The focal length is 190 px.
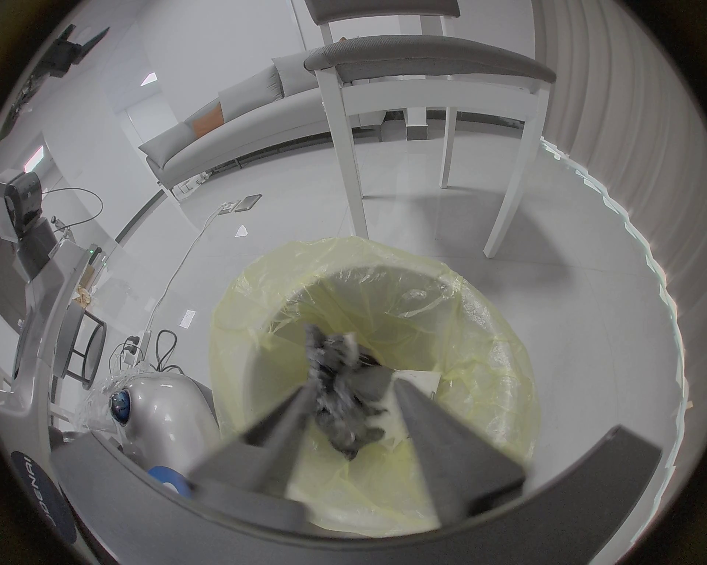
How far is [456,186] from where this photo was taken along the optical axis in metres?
0.66

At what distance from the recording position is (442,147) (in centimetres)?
91.4

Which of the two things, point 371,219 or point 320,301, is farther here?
point 371,219

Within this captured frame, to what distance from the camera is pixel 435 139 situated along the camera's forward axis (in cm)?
100.9

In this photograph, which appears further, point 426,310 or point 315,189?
point 315,189

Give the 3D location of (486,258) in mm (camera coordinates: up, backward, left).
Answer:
(64, -446, -354)

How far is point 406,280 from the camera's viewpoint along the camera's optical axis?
0.18 metres

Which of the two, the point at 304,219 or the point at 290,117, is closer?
the point at 304,219

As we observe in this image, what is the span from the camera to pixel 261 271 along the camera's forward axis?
7.74 inches

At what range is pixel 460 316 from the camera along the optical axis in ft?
0.50

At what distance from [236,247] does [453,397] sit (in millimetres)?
811

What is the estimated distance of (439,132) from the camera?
110.1cm

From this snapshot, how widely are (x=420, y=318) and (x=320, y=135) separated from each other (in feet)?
5.30

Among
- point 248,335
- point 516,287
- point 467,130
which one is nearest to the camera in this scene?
point 248,335

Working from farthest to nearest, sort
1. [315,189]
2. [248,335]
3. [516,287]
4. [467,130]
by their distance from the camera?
[467,130] > [315,189] > [516,287] > [248,335]

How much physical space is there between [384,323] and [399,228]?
42.8 cm

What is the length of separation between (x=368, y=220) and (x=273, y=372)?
0.55m

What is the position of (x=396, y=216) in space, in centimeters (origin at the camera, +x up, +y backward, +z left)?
(21.6, -60.0, -14.3)

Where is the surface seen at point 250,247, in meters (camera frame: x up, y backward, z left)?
(0.135, -0.660, 0.384)

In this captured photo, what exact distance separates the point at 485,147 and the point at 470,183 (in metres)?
0.60

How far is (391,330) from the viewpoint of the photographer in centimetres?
21.2

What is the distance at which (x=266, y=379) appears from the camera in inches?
5.99

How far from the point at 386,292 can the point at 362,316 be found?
0.146 feet
